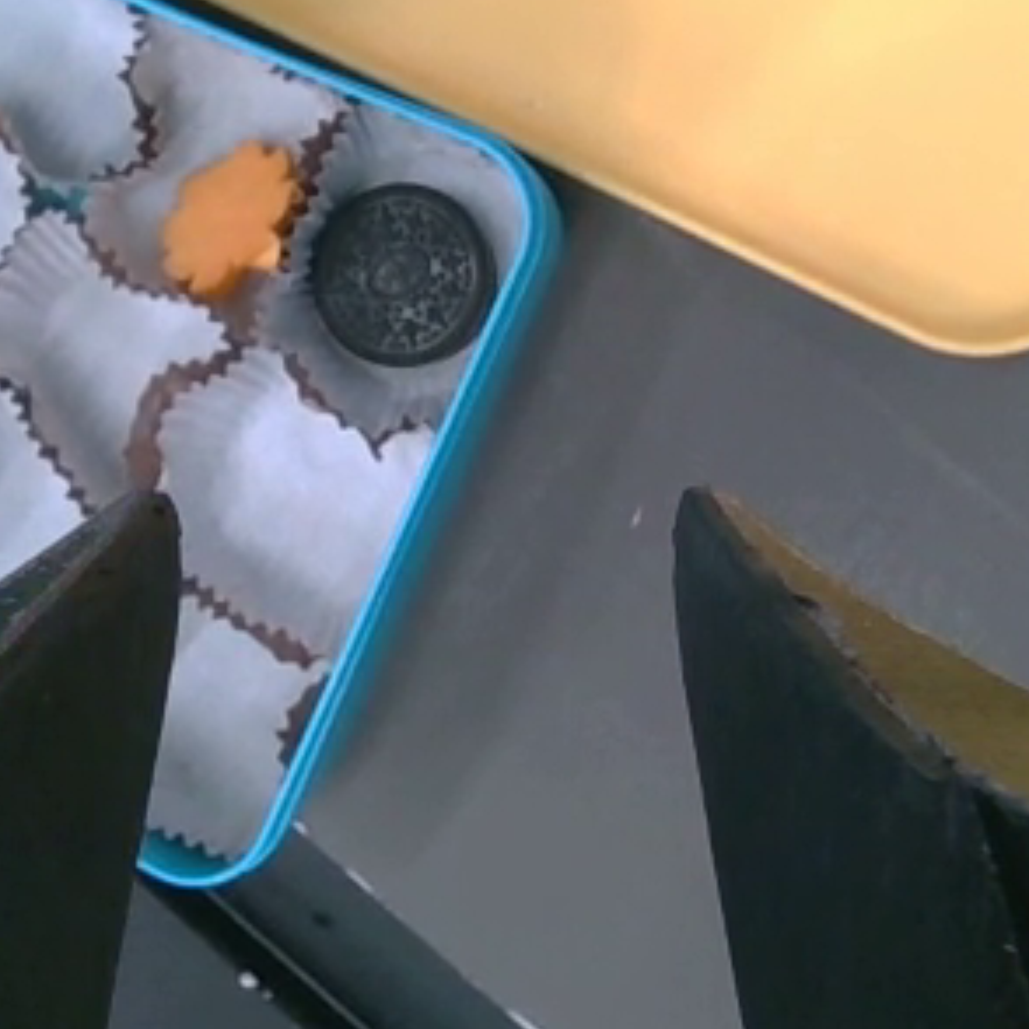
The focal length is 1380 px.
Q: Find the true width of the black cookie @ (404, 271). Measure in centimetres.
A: It measures about 4.4 cm.
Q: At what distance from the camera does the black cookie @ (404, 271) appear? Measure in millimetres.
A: It's about 335 mm away.
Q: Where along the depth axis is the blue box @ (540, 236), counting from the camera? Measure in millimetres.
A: 307 mm from the camera.
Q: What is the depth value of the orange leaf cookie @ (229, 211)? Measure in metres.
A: 0.335 m.
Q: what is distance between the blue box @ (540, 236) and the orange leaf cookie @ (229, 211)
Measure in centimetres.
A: Roughly 8.0 cm in a straight line.
